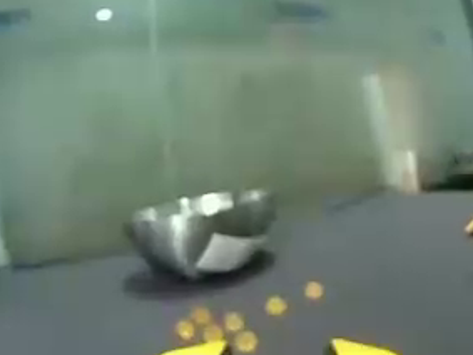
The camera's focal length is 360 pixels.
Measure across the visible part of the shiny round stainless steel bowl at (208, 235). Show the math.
True size ≈ 15.8 cm
Edges: (138, 247), (271, 222)
Size in pixels = √((271 - 138)² + (247 - 222)²) = 135 px
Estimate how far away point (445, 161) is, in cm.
121.5
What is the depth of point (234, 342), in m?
0.249
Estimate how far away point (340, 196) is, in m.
0.962
